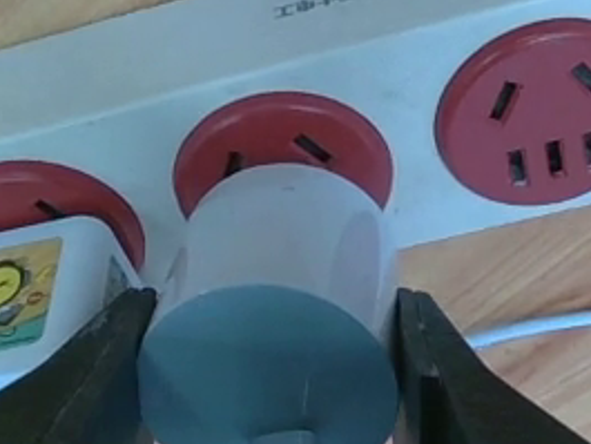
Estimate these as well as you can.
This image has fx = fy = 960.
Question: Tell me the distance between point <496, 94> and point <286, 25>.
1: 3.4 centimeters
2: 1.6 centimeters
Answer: 1

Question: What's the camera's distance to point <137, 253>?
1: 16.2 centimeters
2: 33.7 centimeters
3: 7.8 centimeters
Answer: 1

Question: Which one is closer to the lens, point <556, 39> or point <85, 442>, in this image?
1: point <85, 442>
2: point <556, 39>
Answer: 1

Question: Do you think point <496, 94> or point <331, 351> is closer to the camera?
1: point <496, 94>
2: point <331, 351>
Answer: 2

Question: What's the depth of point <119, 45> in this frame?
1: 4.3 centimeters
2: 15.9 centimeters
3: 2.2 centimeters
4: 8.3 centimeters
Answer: 2

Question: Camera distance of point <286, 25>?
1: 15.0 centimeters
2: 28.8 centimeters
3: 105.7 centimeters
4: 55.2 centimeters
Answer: 1

